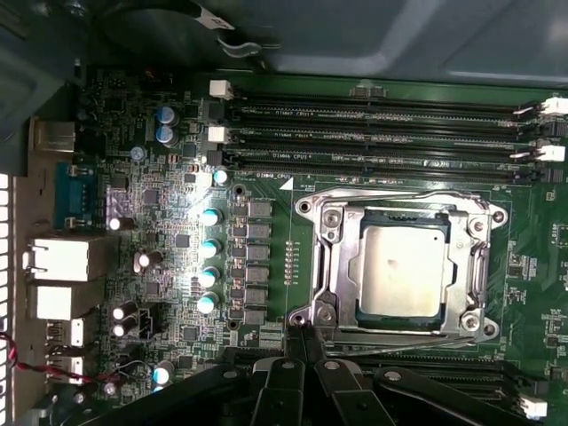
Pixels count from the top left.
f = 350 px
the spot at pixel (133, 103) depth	17.0 centimetres
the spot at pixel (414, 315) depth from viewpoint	16.5 centimetres
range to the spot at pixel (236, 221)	17.1 centimetres
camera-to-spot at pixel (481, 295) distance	16.5 centimetres
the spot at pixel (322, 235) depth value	16.8 centimetres
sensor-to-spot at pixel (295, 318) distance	17.4 centimetres
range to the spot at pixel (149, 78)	15.8 centimetres
